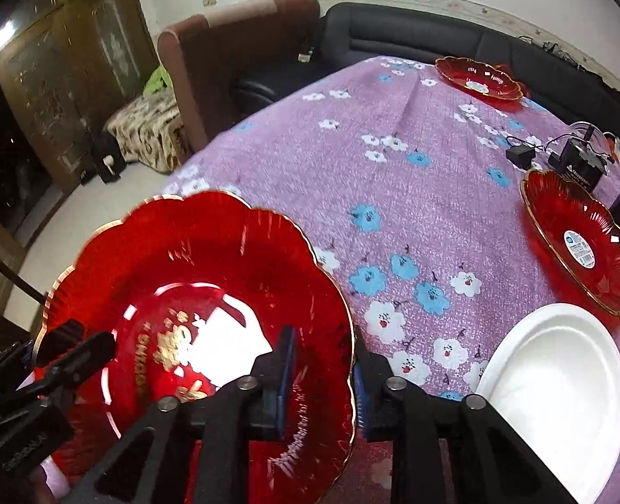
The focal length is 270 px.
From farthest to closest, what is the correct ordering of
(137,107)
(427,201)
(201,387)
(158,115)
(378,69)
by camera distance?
1. (137,107)
2. (158,115)
3. (378,69)
4. (427,201)
5. (201,387)

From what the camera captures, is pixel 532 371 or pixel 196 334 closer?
pixel 532 371

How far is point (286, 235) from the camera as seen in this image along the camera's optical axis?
12.8 cm

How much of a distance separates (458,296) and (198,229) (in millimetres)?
163

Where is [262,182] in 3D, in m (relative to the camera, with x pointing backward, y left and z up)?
(-0.208, 0.039, 0.057)

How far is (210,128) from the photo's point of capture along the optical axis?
3.614 ft

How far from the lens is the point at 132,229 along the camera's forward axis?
14.5 centimetres

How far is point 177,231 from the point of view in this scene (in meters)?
0.152

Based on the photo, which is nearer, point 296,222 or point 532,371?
point 532,371

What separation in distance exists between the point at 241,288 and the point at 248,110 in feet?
3.879

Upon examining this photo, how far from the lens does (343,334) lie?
0.098 meters

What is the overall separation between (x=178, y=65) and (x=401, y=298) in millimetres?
1192

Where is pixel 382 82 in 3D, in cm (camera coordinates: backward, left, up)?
(-32.4, -10.5, 25.3)

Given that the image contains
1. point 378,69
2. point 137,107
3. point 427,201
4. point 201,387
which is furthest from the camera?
point 137,107

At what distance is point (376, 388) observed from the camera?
2.97 inches

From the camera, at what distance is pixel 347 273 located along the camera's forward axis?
0.523 ft

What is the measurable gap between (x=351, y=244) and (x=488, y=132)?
25.2 centimetres

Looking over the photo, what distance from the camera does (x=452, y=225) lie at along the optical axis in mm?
170

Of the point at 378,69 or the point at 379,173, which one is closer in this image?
the point at 379,173

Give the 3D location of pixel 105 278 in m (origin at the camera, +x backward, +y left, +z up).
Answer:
(-0.144, 0.144, -0.017)

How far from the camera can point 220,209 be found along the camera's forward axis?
144mm

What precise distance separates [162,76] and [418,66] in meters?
2.393

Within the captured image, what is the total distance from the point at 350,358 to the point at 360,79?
386mm
